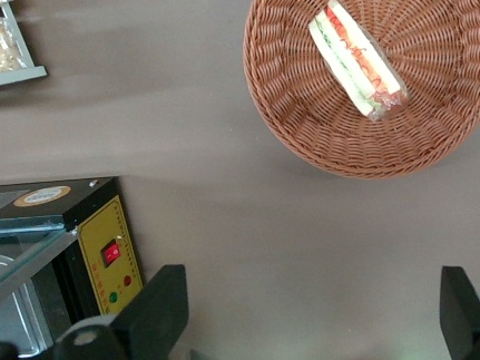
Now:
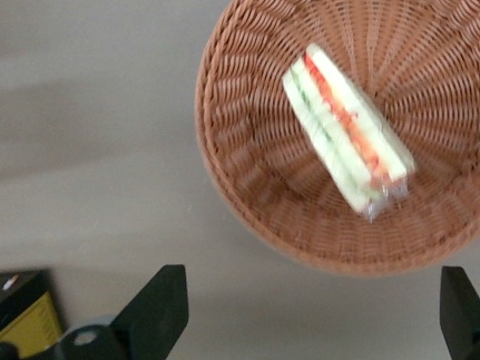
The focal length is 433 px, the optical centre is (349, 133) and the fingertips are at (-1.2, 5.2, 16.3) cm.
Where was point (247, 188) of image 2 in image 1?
[280, 109]
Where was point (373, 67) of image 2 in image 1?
[378, 18]
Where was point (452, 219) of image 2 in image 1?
[434, 136]
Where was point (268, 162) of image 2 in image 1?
[295, 91]
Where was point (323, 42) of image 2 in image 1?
out of view
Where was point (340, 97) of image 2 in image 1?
[353, 37]
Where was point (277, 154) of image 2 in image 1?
[302, 86]
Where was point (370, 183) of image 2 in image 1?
[375, 96]
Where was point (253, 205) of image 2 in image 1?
[284, 122]
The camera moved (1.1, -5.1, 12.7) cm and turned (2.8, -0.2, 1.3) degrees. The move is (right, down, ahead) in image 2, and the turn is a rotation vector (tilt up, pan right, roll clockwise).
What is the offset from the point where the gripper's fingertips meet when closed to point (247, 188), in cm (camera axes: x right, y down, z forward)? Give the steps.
Match in image 1: (280, 109)
Lens distortion: small
With the camera's turn undone = (280, 109) rotated by (-2.8, 0.2, -1.3) degrees = (281, 132)
Shift in y = 132 − 188 = -56 px
Pixels from centre = 132 − 133 = -1 px
Depth = (focal length × move down − pixels from centre × move ahead) / shift = (433 × (-5.1) − (-1) × 12.7) / (-56) = (-2208.3 − (-12.7)) / (-56) = -2195.6 / (-56) = 39.2 cm
Right of the camera = (x − centre x) × depth / focal length = (247 − 349) × 39.2 / 433 = -9.2 cm
Down from the camera = (y − centre y) × depth / focal length = (188 − 133) × 39.2 / 433 = 5.0 cm
From the fingertips = (right, down, depth) − fingertips = (-9.2, 5.0, 39.2) − (-1.2, 5.2, 16.3) = (-8.0, -0.2, 22.9) cm
Between the fingers? no
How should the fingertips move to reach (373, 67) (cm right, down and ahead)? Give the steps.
Match in image 1: (378, 18)
Lens distortion: small
With the camera's turn undone = (378, 18) rotated by (-2.8, 0.2, -1.3) degrees = (377, 40)
Shift in y = 40 − 67 = -27 px
Pixels from centre = 40 − 133 = -93 px
Depth = (focal length × move down − pixels from centre × move ahead) / shift = (433 × (-5.1) − (-93) × 12.7) / (-27) = (-2208.3 − (-1181.1)) / (-27) = -1027.2 / (-27) = 38.0 cm
Right of the camera = (x − centre x) × depth / focal length = (373 − 349) × 38.0 / 433 = 2.1 cm
Down from the camera = (y − centre y) × depth / focal length = (67 − 133) × 38.0 / 433 = -5.8 cm
From the fingertips = (right, down, depth) − fingertips = (2.1, -5.8, 38.0) − (-1.2, 5.2, 16.3) = (3.3, -11.0, 21.7) cm
Between the fingers? no
